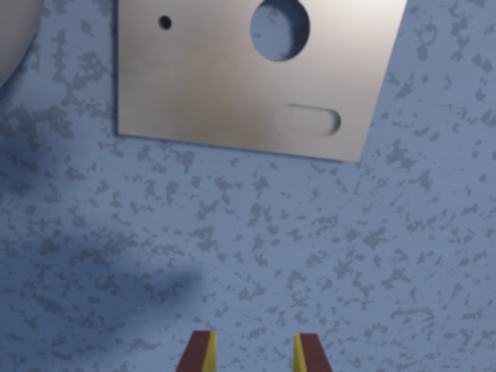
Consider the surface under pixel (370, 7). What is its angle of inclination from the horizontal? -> 0°
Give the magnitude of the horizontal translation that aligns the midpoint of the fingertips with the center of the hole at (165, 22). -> 9.8 centimetres
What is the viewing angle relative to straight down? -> 24°
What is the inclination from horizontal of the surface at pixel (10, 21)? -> 80°
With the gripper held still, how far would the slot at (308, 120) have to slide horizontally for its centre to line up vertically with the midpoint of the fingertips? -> 6.3 centimetres
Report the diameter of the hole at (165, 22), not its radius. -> 0.5 centimetres
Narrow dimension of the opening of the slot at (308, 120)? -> 1.2 centimetres
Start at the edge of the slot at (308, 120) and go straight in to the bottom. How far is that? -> 0.4 centimetres
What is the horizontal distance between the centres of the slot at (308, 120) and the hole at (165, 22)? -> 6.7 centimetres
